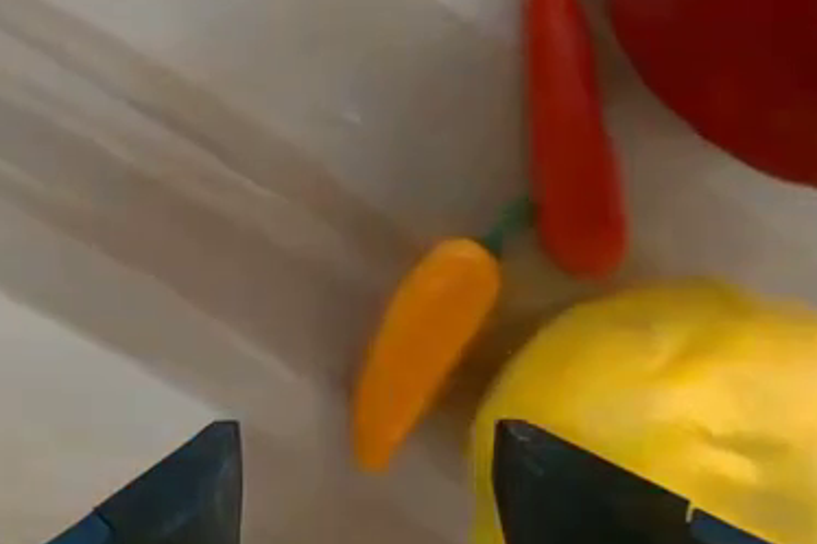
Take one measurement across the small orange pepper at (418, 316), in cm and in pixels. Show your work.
Actual size: about 1.7 cm
Edges: (391, 299), (466, 348)
Apparent size = sqrt((466 - 391)^2 + (348 - 299)^2) = 90 px
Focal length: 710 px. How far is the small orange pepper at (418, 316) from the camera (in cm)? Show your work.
Depth = focal length * actual size / apparent size = 710 * 1.7 / 90 = 13.4 cm
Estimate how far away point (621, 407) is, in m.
0.112
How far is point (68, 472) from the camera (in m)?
0.150
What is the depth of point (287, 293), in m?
0.138
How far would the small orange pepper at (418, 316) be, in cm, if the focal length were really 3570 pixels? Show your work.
Depth = focal length * actual size / apparent size = 3570 * 1.7 / 90 = 67.4 cm
